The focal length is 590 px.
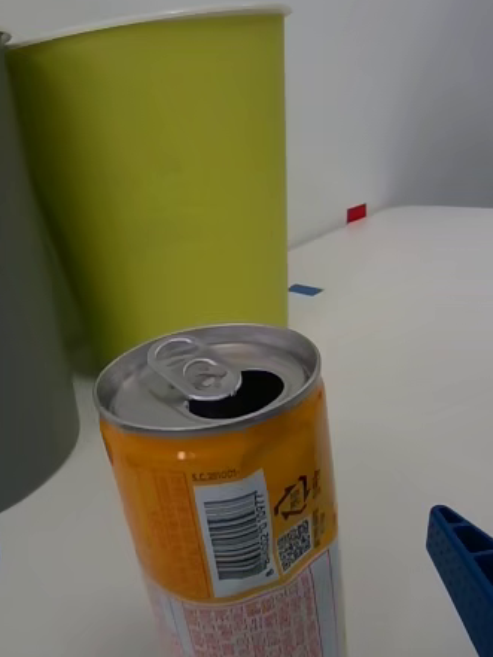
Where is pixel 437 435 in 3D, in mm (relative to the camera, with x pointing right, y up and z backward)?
(104, -59, -322)

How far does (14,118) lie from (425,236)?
50.3 cm

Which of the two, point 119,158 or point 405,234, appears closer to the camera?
point 119,158

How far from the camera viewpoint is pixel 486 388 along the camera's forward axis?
1.180 ft

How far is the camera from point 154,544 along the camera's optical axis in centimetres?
12.5

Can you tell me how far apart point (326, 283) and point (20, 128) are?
339 mm

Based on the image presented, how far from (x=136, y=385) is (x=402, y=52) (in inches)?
29.96

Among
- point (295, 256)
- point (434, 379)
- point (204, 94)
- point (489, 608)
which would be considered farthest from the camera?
point (295, 256)

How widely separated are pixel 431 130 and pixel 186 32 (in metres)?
0.61

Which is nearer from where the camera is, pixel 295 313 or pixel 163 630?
pixel 163 630

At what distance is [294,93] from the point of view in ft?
2.15

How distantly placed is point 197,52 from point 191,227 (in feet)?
0.32

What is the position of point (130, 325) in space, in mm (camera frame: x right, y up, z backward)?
(-79, 2, -397)

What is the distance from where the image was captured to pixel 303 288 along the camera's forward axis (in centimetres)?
57.9

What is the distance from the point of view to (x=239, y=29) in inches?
13.19

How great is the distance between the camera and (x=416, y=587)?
22.7 cm

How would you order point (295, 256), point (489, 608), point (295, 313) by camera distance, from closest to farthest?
point (489, 608)
point (295, 313)
point (295, 256)

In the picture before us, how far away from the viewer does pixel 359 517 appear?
0.880 ft

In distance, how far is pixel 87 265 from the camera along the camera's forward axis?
0.39 meters

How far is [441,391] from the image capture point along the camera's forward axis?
0.36 meters

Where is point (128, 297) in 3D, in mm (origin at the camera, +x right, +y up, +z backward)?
(-78, 20, -385)

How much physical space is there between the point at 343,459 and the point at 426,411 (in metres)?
0.07

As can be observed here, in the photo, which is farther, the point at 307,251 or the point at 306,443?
the point at 307,251
